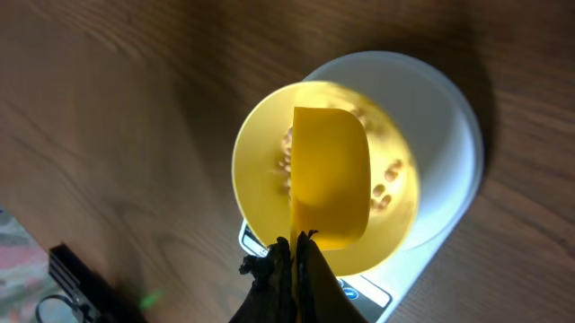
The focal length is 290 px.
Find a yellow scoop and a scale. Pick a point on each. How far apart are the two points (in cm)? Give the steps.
Yellow scoop: at (330, 151), depth ≈ 11.1 cm
Scale: at (424, 102), depth ≈ 17.6 cm
Gap across the image ≈ 7.5 cm
Depth gap = 17.6 − 11.1 = 6.5 cm
Total distance = √(gap across the image² + depth gap²) = √(7.5² + 6.5²) = 9.9 cm
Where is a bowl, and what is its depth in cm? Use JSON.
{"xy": [260, 175], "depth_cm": 21.6}
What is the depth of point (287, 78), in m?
0.259
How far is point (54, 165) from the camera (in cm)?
50.0
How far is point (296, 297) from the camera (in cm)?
6.7
